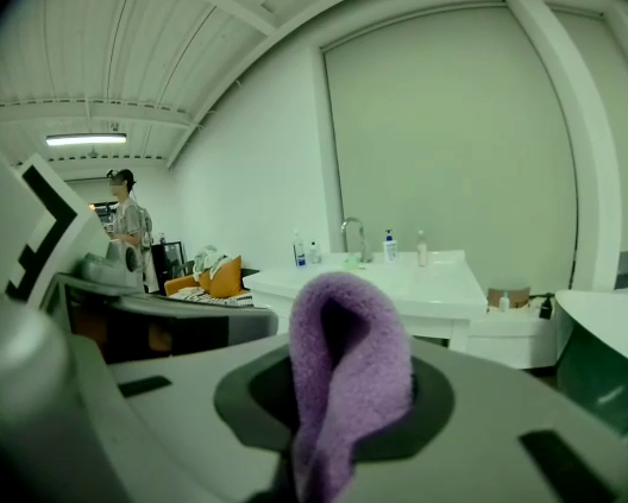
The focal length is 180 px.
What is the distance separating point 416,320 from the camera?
1.527 ft

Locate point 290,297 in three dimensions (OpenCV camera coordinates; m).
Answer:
(-0.100, 0.197, 0.765)

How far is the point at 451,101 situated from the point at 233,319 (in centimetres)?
135.2

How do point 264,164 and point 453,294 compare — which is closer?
point 453,294

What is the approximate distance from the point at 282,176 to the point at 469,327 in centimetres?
138.7

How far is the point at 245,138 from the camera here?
1.517 meters

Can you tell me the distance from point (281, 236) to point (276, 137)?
78.9 centimetres

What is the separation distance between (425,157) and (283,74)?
1.345 m

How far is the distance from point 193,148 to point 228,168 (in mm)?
1411

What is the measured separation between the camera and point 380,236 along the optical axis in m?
1.125

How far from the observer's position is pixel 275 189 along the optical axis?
136.8cm

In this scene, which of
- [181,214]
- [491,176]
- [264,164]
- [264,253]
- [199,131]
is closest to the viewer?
[491,176]

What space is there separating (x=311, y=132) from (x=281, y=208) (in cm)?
59.5

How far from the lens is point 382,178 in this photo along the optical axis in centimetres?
103.2

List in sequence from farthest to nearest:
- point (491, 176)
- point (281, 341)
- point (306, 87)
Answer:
point (306, 87) > point (491, 176) > point (281, 341)

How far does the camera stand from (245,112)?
147.4cm

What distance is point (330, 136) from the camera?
114.1 cm

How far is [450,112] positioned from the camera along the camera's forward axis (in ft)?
2.250

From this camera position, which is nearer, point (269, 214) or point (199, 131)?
point (269, 214)

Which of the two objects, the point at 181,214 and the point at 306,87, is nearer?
the point at 306,87

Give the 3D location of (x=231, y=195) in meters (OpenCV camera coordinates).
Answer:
(-0.882, -0.573, 1.799)

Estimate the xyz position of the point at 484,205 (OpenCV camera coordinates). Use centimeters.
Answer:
(93.4, -24.7, 71.2)

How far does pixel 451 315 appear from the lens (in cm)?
37.4
